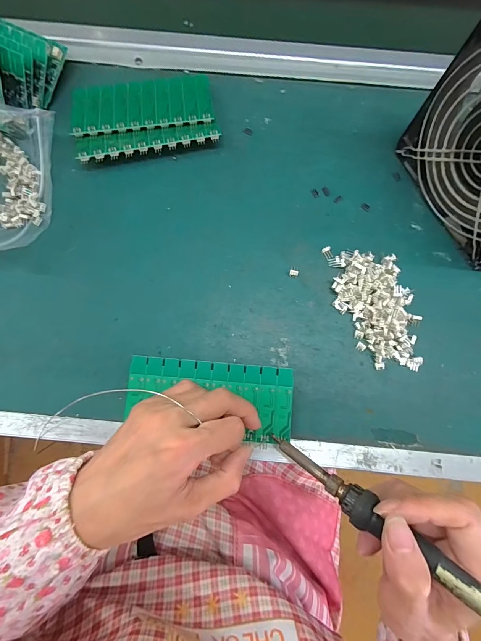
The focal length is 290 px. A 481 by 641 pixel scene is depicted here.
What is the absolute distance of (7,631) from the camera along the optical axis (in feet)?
0.543

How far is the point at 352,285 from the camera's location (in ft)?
0.867

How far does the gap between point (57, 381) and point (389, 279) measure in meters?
0.306

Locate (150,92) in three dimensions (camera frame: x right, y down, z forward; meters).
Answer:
(-0.092, -0.232, 0.298)

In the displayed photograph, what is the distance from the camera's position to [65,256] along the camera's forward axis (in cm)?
27.8

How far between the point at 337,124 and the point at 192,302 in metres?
0.243

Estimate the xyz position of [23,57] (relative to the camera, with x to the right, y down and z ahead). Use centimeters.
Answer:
(-20.5, -24.8, 27.5)

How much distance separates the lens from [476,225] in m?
0.251

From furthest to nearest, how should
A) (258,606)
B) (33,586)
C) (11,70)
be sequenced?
(11,70) → (258,606) → (33,586)

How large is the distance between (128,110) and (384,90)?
26.9 cm

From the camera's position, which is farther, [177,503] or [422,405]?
[422,405]

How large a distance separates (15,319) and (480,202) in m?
0.416

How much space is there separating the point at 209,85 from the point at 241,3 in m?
0.715

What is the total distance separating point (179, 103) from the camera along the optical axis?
292 millimetres

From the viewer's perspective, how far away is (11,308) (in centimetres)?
26.9

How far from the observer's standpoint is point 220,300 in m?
0.272

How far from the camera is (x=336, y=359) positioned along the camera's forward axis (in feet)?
0.867

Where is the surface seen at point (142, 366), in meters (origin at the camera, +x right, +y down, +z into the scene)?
(-0.084, 0.039, 0.250)

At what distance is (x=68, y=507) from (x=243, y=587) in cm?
17.6

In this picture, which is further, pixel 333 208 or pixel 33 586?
pixel 333 208

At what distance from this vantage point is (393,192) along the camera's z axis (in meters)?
0.294

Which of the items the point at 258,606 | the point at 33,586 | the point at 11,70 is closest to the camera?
the point at 33,586

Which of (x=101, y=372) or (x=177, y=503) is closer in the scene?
(x=177, y=503)
